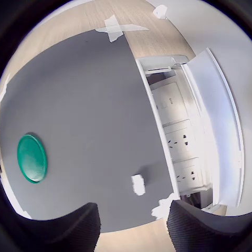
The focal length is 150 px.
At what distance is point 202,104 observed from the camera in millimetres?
242

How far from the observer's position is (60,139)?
0.655 feet

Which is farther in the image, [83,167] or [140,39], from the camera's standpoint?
[140,39]

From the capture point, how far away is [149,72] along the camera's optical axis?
0.787 feet

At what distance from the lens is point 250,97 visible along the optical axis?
0.129 metres

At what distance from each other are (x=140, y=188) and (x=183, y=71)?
0.224m

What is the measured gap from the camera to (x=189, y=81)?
0.250 m

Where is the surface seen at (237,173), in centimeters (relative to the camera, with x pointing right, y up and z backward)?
(19.4, -8.5, -17.2)

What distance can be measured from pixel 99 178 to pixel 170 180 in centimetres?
10.9

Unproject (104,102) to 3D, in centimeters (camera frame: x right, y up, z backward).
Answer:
(-3.2, 3.4, -21.4)

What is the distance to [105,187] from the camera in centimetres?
19.9

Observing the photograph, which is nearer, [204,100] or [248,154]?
[248,154]

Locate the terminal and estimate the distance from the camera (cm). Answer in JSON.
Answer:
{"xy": [138, 184], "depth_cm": 20.4}

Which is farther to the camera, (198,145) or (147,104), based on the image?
(198,145)

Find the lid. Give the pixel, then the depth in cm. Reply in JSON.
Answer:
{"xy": [31, 158], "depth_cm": 18.6}

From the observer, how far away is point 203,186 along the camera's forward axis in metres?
0.292

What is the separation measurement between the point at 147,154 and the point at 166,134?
0.469ft

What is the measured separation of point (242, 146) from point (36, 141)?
33.5 centimetres

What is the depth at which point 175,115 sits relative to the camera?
324 mm
